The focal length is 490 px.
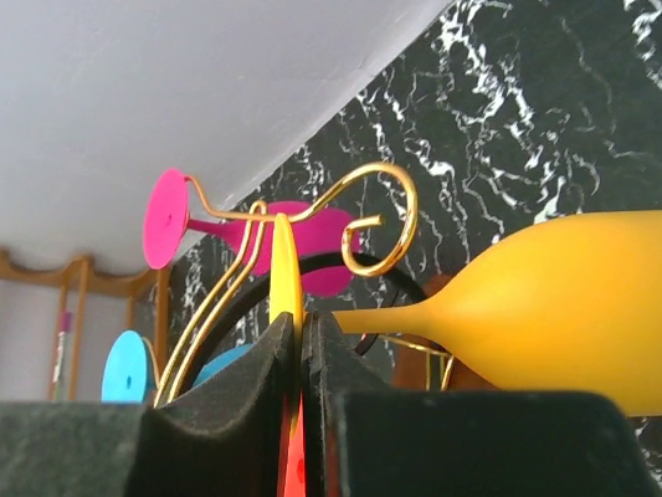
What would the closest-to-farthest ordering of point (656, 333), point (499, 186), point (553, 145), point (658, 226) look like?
1. point (656, 333)
2. point (658, 226)
3. point (553, 145)
4. point (499, 186)

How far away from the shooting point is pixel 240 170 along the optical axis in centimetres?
77.5

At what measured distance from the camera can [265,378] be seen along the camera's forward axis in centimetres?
9.1

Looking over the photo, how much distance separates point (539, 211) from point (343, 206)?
25.4cm

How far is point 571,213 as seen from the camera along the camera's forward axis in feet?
1.33

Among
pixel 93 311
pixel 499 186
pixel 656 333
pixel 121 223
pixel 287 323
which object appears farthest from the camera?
pixel 93 311

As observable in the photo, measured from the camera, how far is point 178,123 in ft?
2.21

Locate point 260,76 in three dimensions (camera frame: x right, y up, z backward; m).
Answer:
(-0.090, 0.218, -0.626)

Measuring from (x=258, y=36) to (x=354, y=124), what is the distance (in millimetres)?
156

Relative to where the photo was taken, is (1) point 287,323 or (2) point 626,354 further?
(2) point 626,354

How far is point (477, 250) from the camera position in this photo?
18.30 inches

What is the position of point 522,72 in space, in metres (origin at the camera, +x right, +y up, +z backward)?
(0.182, 0.167, -0.469)

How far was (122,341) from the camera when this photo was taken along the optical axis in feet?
1.16

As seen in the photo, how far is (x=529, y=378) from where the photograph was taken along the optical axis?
166mm

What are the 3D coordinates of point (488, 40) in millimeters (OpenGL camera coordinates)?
(161, 213, -505)

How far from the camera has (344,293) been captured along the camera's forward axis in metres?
0.59

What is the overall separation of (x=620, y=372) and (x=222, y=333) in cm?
19.2

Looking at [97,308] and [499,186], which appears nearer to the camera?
[499,186]

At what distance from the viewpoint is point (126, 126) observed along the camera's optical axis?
2.180 ft

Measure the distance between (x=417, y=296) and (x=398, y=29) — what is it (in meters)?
0.36

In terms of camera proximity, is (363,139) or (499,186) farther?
(363,139)

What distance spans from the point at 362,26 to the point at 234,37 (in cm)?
15.1

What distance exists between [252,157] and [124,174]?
0.647 feet
